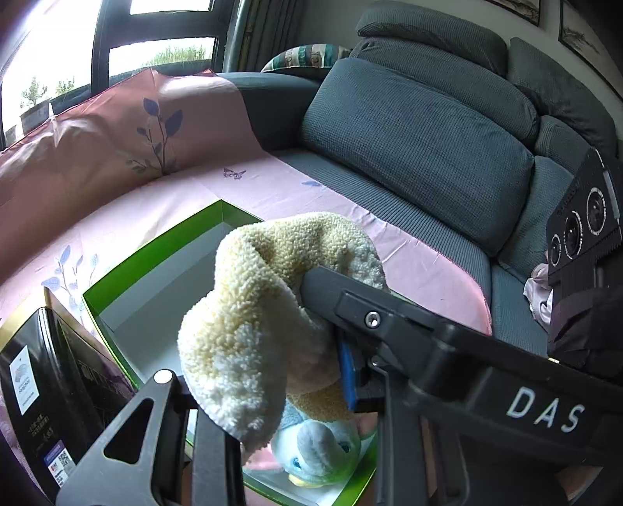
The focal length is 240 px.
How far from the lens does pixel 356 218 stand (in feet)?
1.446

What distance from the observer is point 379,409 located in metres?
0.063

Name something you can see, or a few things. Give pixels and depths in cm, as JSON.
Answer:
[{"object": "open green box", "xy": [156, 248], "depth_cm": 21.0}, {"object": "pink sheet", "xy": [117, 209], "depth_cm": 31.6}, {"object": "blue plush elephant", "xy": [319, 448], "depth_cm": 10.1}, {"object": "grey sofa", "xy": [421, 136], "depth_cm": 49.2}, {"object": "fluffy yellow towel", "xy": [273, 295], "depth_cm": 7.4}]

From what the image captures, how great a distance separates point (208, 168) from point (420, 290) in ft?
1.558

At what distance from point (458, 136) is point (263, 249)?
0.603 meters

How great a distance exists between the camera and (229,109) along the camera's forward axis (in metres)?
0.479

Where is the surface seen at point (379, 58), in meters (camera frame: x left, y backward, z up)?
(-0.221, -0.566, 0.646)

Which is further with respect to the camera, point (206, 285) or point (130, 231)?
point (130, 231)

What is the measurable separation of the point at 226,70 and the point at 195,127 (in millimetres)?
720

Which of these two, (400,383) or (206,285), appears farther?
(206,285)

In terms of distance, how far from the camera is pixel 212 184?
41.7cm

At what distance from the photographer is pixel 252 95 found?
1.693 ft

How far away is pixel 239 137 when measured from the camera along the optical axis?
1.733ft

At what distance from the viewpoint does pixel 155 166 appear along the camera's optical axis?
1.294ft

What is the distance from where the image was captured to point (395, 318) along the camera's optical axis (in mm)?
61

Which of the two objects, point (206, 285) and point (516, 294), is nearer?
point (206, 285)

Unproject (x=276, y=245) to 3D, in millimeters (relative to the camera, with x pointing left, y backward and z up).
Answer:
(14, -94, 4)

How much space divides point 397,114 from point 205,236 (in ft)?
1.779
